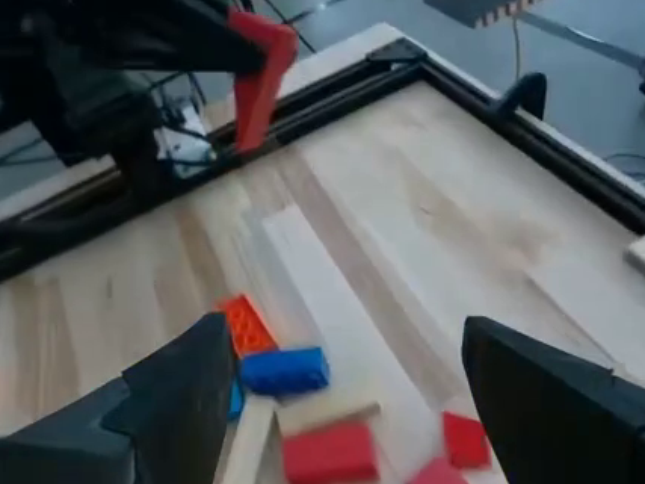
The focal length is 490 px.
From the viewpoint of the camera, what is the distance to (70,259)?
0.577m

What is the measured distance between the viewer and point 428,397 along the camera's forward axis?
369mm

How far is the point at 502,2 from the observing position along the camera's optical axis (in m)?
2.425

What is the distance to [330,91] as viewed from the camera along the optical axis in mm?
679

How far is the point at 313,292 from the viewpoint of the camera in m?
0.460

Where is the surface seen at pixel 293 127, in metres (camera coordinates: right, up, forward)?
(-0.037, 0.144, 0.628)

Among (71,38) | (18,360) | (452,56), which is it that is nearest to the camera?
(71,38)

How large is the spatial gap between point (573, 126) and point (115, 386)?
199.8cm

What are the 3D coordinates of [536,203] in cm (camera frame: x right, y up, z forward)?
(20.1, 3.6, 46.7)

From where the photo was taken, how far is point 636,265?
0.395m

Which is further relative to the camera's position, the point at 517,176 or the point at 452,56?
the point at 452,56

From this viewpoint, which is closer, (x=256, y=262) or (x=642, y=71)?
(x=256, y=262)

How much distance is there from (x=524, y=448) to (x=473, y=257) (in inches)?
14.69

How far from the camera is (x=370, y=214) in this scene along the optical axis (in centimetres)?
50.9

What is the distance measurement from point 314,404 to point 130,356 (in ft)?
0.651

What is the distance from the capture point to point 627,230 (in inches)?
16.64

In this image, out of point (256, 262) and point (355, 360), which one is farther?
point (256, 262)

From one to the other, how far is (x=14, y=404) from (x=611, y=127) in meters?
1.905

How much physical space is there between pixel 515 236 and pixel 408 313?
123 mm

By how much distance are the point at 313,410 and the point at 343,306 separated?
10.6 centimetres

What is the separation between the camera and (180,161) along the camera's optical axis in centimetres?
61.4

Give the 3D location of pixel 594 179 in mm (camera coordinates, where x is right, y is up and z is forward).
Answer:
(247, 57, 453)

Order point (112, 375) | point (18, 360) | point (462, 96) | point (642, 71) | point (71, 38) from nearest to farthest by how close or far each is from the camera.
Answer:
1. point (71, 38)
2. point (112, 375)
3. point (18, 360)
4. point (462, 96)
5. point (642, 71)
